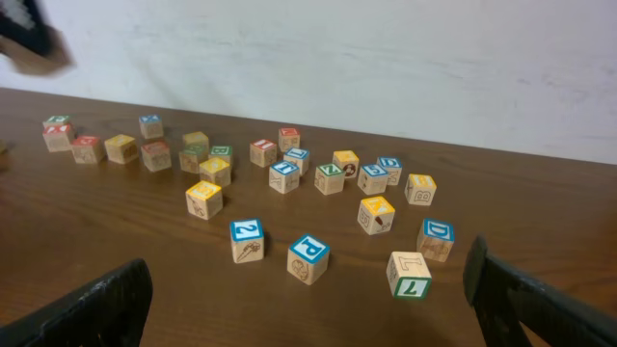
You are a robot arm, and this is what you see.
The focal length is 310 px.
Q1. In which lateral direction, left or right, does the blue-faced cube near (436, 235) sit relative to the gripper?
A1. The answer is right.

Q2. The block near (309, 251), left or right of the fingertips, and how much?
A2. Something like 0.3 cm right.

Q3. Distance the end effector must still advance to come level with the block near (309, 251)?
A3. I'd say 16.4 cm.

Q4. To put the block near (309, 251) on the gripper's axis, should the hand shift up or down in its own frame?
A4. In the gripper frame, the vertical direction toward the block near (309, 251) is down.

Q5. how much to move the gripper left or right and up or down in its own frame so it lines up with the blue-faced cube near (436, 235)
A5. The gripper should go 13.5 cm right and 12.4 cm down.

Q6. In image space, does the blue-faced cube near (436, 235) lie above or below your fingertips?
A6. In the picture, the blue-faced cube near (436, 235) is above the fingertips.

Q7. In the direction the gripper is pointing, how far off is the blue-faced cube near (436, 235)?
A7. Still 19.8 cm.

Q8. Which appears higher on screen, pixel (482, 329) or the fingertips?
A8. The fingertips are higher in the picture.

